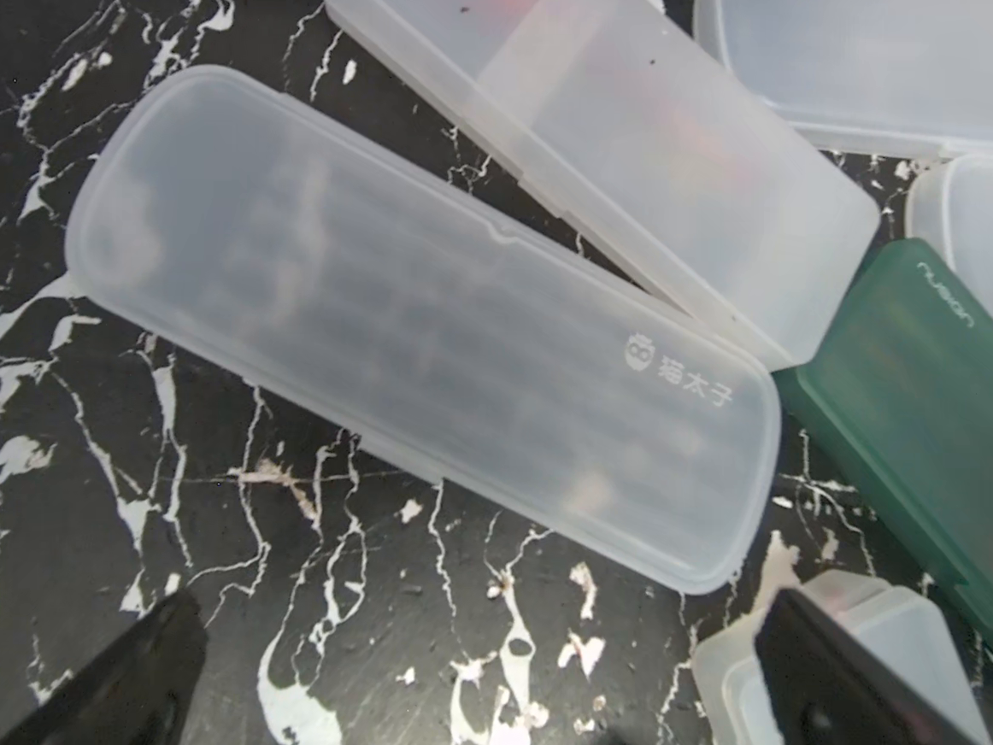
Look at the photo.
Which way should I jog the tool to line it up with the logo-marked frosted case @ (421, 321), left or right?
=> left
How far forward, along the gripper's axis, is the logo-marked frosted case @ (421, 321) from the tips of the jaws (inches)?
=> 3.6
